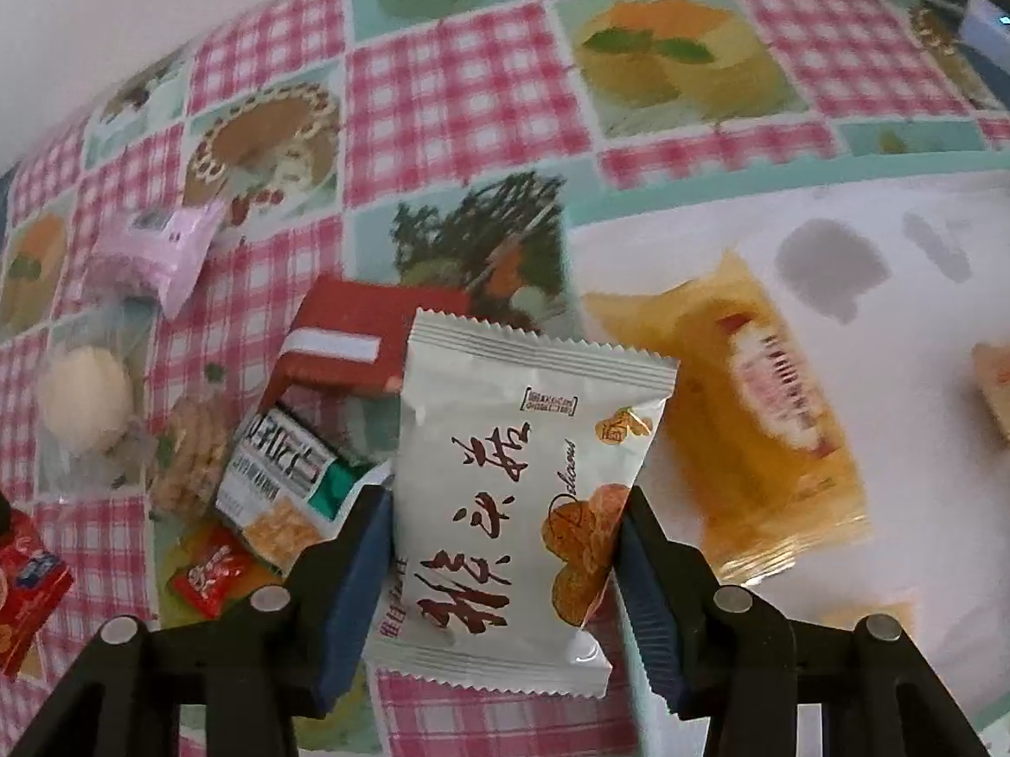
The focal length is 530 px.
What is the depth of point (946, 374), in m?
0.16
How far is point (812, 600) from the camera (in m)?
0.14
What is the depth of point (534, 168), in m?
0.23
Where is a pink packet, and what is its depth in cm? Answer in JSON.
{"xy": [150, 253], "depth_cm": 21.6}
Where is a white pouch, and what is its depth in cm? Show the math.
Location: (526, 436)
Opposite edges: (395, 488), (617, 531)
Apparent span = √((617 - 395)² + (531 - 488)²) = 226 px
Real span ≈ 4.7 cm
Depth = focal length · real span / apparent span = 530 · 4.7 / 226 = 11.0 cm
